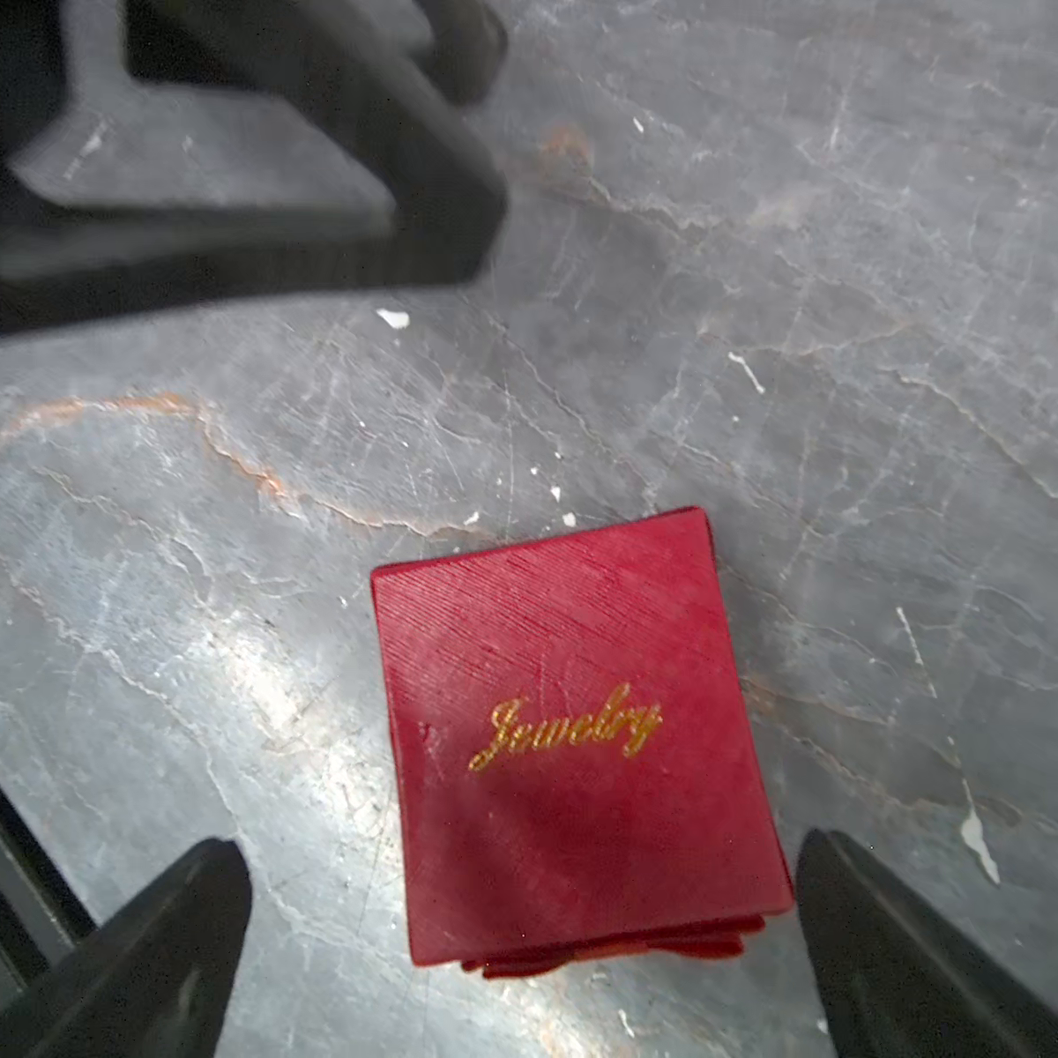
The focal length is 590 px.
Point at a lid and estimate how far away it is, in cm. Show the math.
Pixel: (544, 622)
Edge pixels: (398, 792), (750, 724)
Span in the image = √((750 - 398)² + (792 - 724)²) = 359 px
Actual span ≈ 8.2 cm
Depth = focal length · actual span / span in the image = 590 · 8.2 / 359 = 13.5 cm
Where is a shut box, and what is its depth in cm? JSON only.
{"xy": [573, 733], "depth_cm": 13.5}
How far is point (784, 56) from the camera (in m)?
0.202
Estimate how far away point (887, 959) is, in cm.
7.5
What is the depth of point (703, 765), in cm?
13.1
